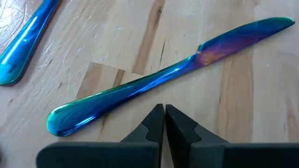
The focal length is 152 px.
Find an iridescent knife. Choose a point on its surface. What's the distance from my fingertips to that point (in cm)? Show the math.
Where the fingertips would meet: at (164, 111), depth ~ 11.0 cm
Iridescent knife: at (163, 76), depth ~ 11.7 cm
Ahead = object depth - fingertip depth = 11.7 - 11.0 = 0.7 cm
Right of the fingertips ~ 0.0 cm
Down from the fingertips ~ -2.6 cm
Total distance = sqrt(ahead**2 + right**2 + down**2) = sqrt(0.7**2 + 0.0**2 + (-2.6)**2) = 2.7 cm
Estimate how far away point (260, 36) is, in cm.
13.0
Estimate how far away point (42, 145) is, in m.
0.103
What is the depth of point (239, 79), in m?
0.126
